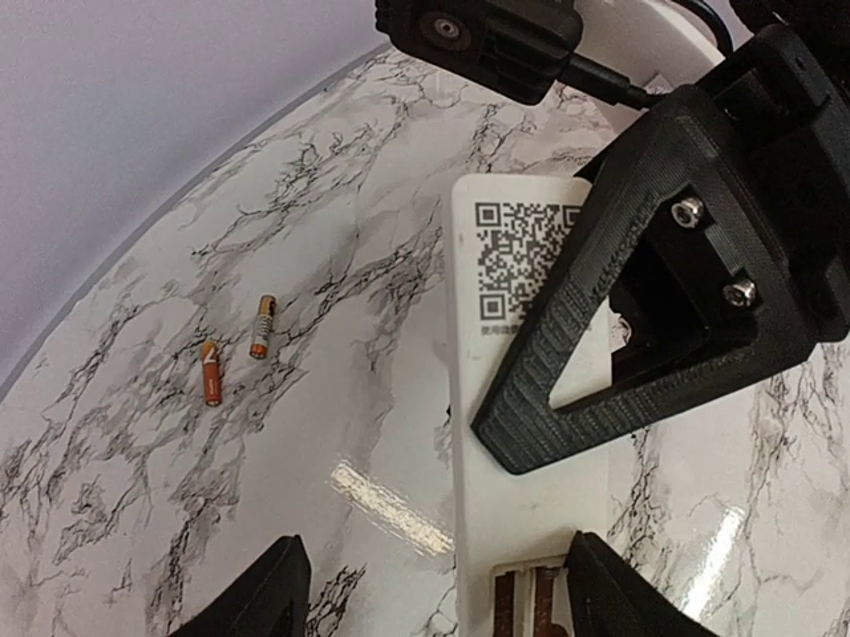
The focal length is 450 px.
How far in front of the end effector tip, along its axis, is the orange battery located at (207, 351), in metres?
0.171 metres more.
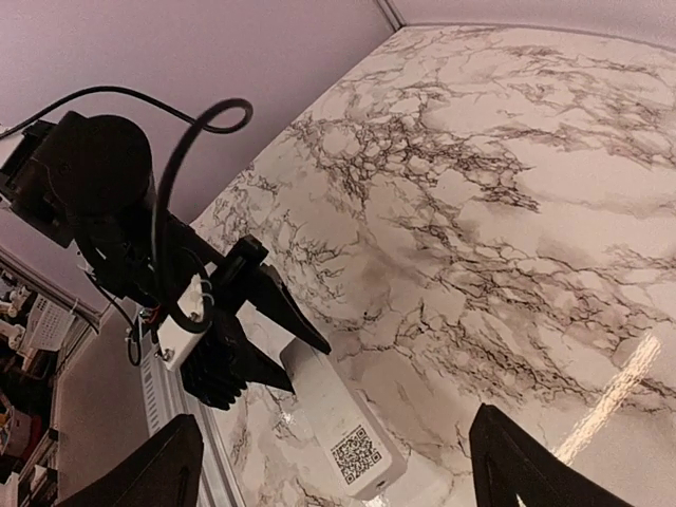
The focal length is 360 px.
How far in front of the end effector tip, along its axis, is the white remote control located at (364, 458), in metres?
0.038 metres more.
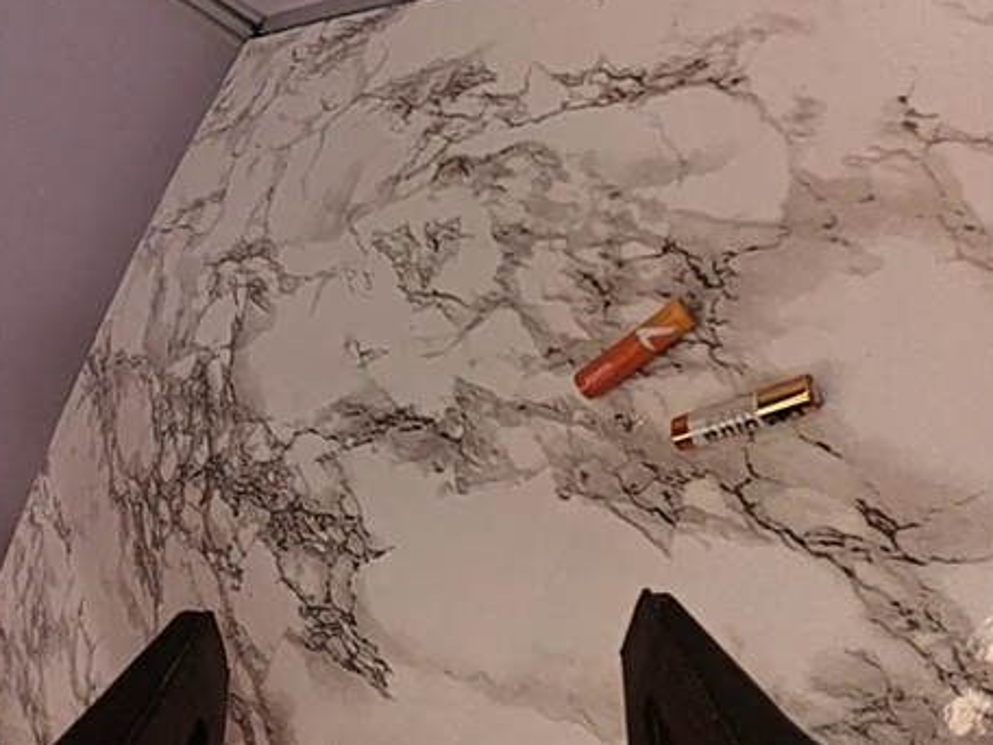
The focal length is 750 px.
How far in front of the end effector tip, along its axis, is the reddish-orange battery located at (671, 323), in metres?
0.125 metres more.
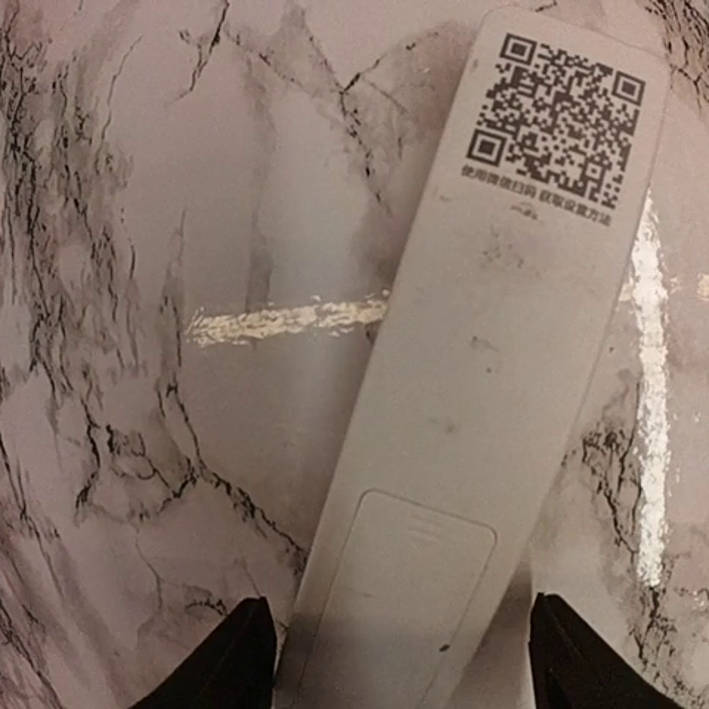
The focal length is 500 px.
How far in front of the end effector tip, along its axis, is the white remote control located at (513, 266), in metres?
0.010 metres more.
